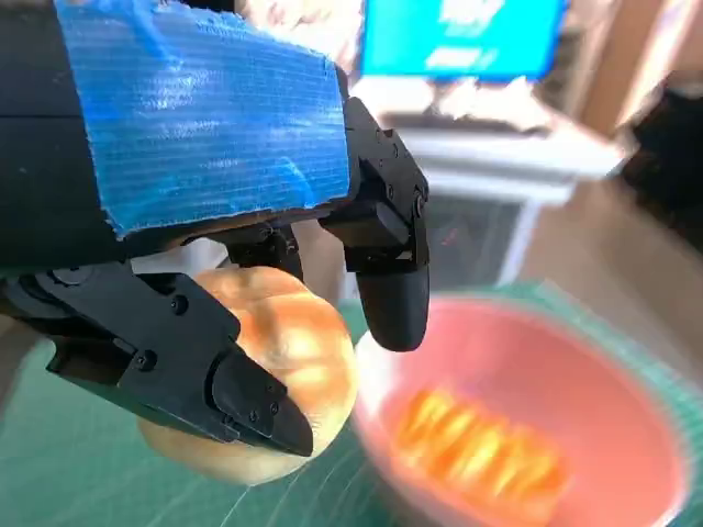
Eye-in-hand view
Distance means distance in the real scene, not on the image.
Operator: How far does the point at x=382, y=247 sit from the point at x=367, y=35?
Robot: It's about 107.8 cm.
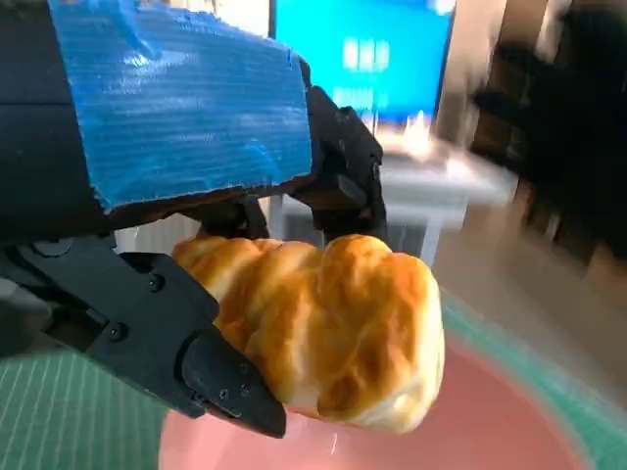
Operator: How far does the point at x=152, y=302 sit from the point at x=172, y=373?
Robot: It's about 1.6 cm.
